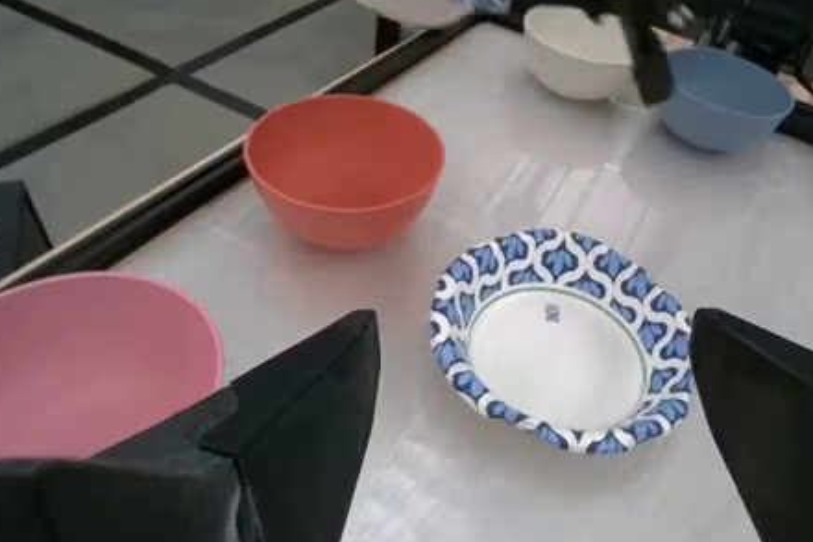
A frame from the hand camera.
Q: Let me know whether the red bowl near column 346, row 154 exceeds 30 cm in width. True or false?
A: False
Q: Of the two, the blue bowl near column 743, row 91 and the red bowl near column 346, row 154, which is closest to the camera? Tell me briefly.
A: the red bowl
